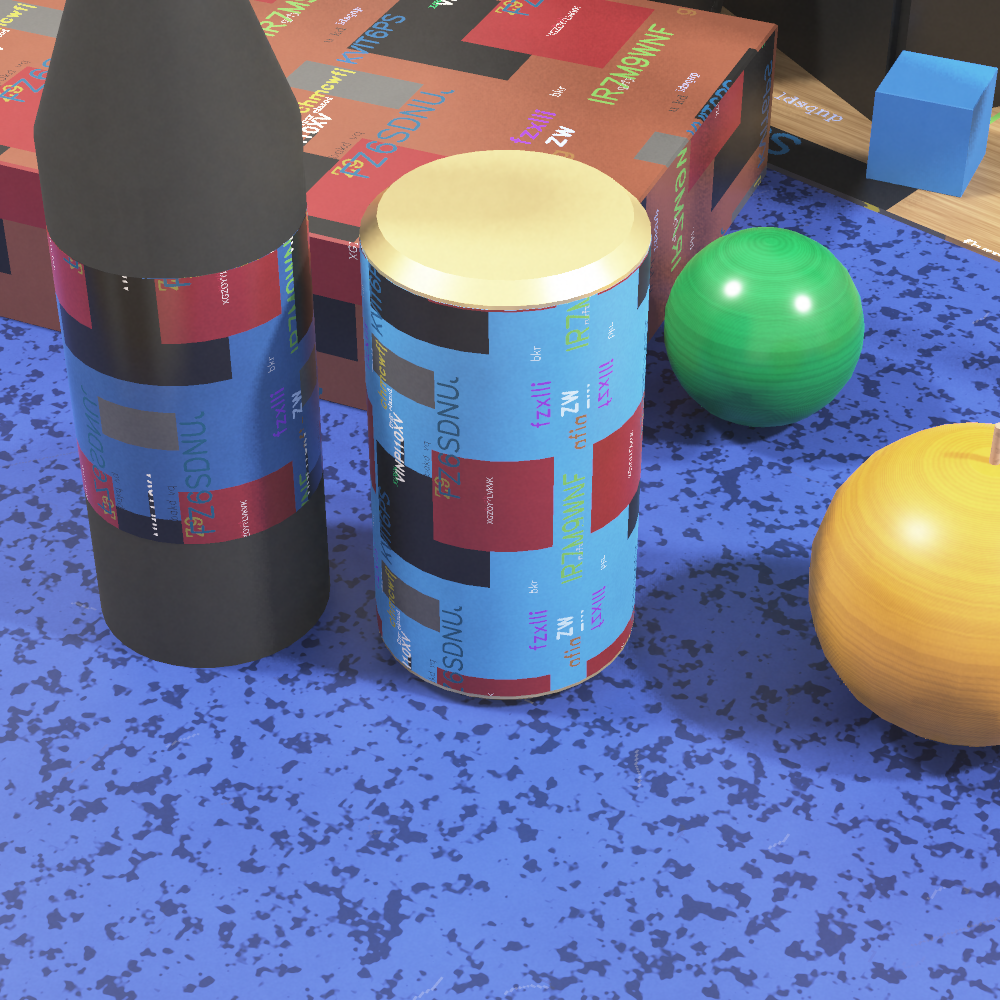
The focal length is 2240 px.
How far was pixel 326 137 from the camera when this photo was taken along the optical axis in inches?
26.27

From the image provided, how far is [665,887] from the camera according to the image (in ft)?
1.656

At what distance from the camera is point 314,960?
488 millimetres

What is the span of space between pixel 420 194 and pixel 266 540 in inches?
3.78

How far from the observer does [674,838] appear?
0.517m

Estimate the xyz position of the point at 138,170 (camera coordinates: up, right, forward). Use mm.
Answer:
(71, -77, 479)

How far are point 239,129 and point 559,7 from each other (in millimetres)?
279

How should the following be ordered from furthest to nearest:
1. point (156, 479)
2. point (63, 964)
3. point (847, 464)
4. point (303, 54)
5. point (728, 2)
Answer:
point (728, 2)
point (303, 54)
point (847, 464)
point (156, 479)
point (63, 964)

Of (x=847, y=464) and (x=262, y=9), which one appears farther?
(x=262, y=9)

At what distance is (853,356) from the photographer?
2.046 ft

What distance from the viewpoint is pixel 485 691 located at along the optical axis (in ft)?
1.796

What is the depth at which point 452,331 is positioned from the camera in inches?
19.12

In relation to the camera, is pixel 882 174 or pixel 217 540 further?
pixel 882 174

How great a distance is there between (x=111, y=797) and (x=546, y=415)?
13.9cm

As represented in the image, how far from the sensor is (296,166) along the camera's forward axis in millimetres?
502

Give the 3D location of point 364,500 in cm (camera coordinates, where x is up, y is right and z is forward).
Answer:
(0.0, -3.8, 61.9)

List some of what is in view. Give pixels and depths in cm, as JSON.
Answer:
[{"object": "ball", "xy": [763, 327], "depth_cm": 60.8}]

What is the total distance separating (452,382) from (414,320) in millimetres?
16
